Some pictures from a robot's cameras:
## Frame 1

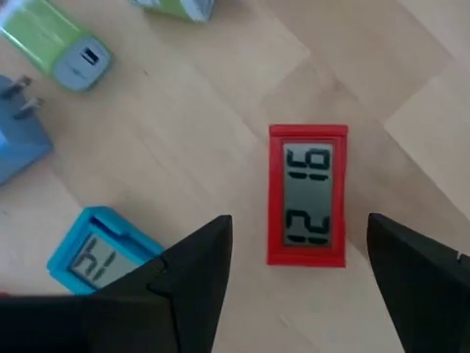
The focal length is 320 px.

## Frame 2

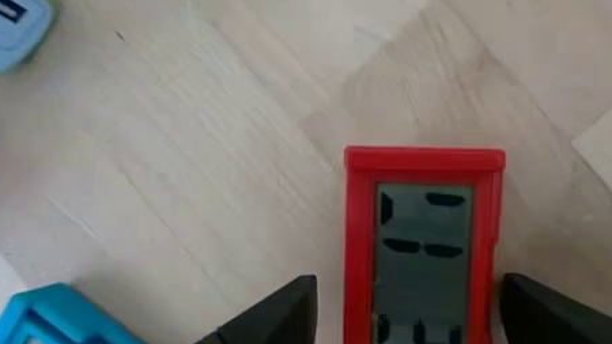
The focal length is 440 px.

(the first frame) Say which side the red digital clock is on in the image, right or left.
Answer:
Right.
